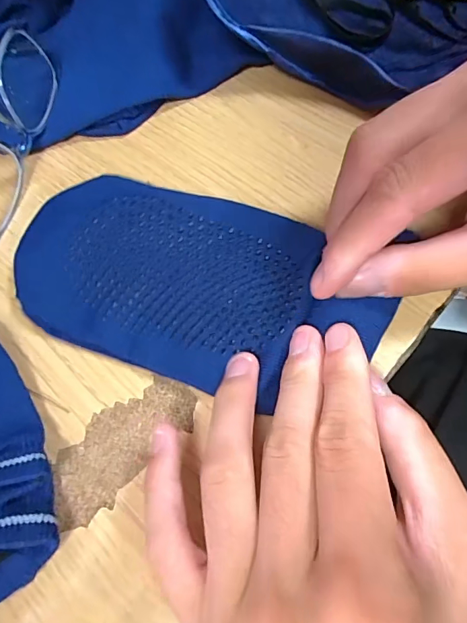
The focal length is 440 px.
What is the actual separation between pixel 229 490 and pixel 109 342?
88 mm

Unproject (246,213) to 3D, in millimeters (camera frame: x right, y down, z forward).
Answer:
(6, -44, 199)

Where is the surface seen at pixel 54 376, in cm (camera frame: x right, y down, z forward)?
(-7.8, 2.8, 19.4)

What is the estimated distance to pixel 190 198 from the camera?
20.7cm

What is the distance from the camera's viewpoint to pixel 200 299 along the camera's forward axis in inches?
7.73

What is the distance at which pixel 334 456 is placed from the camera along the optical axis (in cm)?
12.9

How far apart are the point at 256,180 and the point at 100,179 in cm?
7.8

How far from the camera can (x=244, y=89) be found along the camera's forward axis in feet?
0.834

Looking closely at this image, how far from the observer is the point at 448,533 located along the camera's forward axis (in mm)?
137

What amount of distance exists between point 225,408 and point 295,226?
88mm

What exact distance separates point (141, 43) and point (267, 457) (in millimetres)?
239

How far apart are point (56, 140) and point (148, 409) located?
6.39 inches

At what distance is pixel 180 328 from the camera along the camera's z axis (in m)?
0.191

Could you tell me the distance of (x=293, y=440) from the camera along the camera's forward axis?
139mm

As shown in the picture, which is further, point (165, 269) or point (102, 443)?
point (165, 269)

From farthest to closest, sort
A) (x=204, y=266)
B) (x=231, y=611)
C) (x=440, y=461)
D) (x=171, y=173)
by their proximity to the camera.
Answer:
(x=171, y=173)
(x=204, y=266)
(x=440, y=461)
(x=231, y=611)

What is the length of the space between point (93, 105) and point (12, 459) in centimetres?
18.8

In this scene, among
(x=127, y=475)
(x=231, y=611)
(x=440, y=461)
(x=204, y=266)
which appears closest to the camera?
(x=231, y=611)

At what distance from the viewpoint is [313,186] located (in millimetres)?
221

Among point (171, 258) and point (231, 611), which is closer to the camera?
point (231, 611)

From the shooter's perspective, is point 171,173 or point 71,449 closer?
point 71,449

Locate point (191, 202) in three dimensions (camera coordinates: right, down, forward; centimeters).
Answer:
(-1.9, -5.0, 20.4)

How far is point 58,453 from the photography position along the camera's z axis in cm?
18.0
